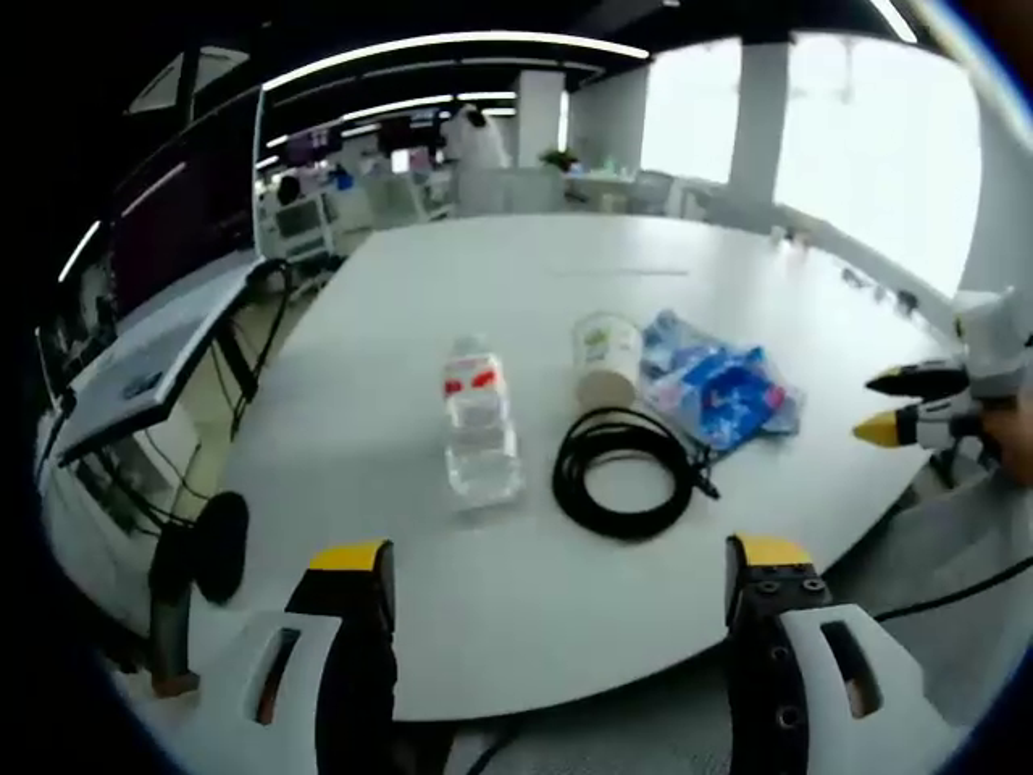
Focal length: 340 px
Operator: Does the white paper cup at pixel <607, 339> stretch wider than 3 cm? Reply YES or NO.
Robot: YES
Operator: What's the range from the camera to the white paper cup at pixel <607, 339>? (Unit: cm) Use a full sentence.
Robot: From the viewpoint of this photo, the white paper cup at pixel <607, 339> is 29.7 cm away.
